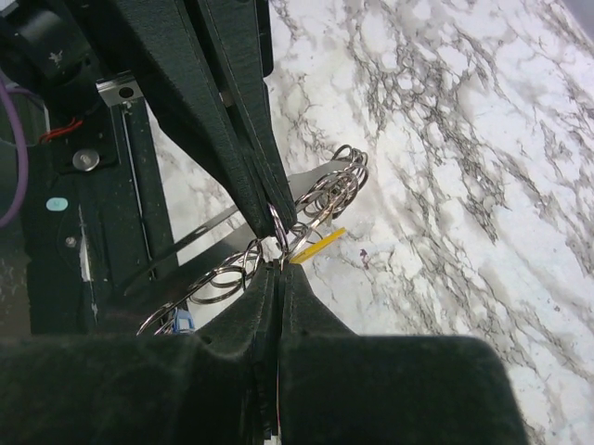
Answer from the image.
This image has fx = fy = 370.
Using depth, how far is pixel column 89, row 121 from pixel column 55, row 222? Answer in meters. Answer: Around 0.133 m
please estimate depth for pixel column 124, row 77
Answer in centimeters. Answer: Around 15.4 cm
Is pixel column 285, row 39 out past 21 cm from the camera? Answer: Yes
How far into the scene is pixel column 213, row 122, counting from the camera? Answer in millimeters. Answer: Around 119 mm
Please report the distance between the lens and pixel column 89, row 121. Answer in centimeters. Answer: Around 44.7 cm
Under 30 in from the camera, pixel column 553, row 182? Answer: Yes
